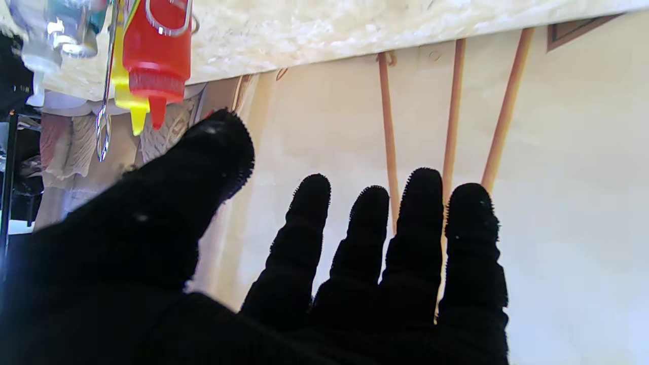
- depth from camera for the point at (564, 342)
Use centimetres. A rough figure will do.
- 26 cm
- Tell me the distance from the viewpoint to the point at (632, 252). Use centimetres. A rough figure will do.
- 25 cm
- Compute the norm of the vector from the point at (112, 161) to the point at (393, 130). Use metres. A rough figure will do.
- 0.67 m
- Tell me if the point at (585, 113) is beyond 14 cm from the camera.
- Yes
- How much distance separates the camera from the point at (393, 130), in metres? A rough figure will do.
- 0.38 m
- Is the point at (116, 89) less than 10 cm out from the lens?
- No
